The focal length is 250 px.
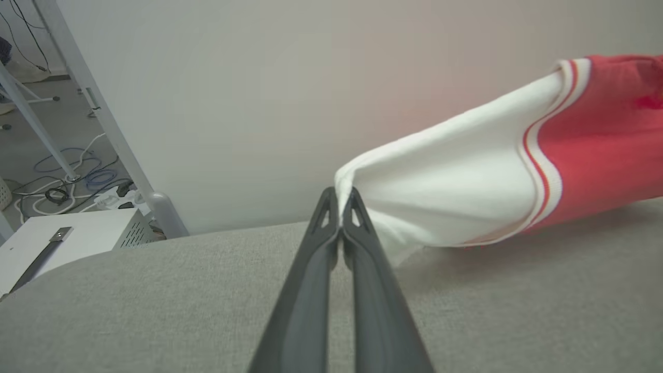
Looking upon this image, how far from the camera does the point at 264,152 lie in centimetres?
44.4

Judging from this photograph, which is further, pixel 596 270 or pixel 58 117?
pixel 58 117

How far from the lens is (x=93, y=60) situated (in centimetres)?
33.7

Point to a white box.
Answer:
(65, 246)

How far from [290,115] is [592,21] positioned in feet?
1.527

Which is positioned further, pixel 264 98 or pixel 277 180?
pixel 277 180

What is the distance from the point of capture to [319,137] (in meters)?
0.432

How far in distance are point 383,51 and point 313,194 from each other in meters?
0.281

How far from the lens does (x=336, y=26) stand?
33.3 centimetres

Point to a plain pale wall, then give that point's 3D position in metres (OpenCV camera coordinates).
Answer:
(259, 103), at (-0.110, -0.115, 0.390)

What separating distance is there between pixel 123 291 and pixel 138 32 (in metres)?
0.319

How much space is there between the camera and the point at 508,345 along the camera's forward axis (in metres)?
0.169

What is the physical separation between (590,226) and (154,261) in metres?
0.462

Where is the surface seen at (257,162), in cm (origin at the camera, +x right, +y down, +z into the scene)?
(-13.2, -2.8, 45.5)

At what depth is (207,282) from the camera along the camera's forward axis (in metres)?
0.217

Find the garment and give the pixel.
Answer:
(596,150)

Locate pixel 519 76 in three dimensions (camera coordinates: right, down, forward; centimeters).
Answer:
(29.7, -16.0, 38.8)

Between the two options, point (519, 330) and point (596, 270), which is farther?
point (596, 270)

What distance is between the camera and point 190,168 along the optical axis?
45.4 centimetres

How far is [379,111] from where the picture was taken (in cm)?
41.1

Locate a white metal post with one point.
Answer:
(103, 119)
